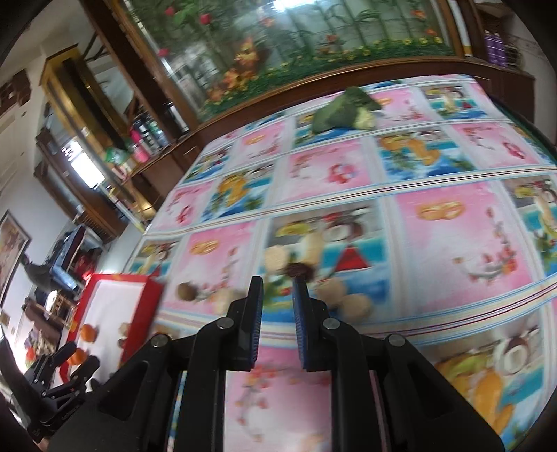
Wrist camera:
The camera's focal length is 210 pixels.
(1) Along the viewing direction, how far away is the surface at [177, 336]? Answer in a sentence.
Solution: From the lens, the surface at [177, 336] is about 200 millimetres away.
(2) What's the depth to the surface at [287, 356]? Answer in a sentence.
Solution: The camera is separated from the surface at [287, 356] by 144 millimetres.
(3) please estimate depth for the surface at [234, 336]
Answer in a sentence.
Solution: The scene depth at the surface at [234, 336] is 73 millimetres.
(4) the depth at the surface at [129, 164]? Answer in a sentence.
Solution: Measured from the camera, the surface at [129, 164] is 1534 millimetres away.
